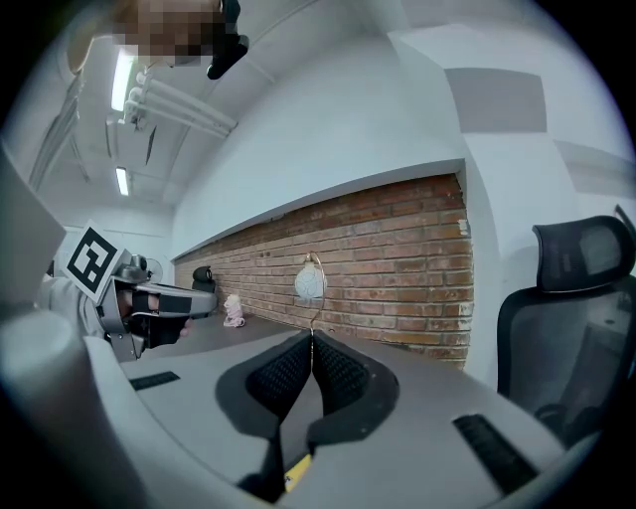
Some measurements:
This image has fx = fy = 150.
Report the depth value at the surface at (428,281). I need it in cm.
The distance from the camera to the surface at (428,281) comes out to 49.0 cm.
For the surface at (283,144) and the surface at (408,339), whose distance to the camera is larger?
Checking the surface at (283,144) against the surface at (408,339), the farther from the camera turns out to be the surface at (283,144).
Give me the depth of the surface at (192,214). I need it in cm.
The surface at (192,214) appears at a camera distance of 183.4 cm.
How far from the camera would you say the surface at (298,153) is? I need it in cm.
From where the picture was taken, the surface at (298,153) is about 71.1 cm away.
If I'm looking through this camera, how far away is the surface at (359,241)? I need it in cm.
The camera is separated from the surface at (359,241) by 65.4 cm.
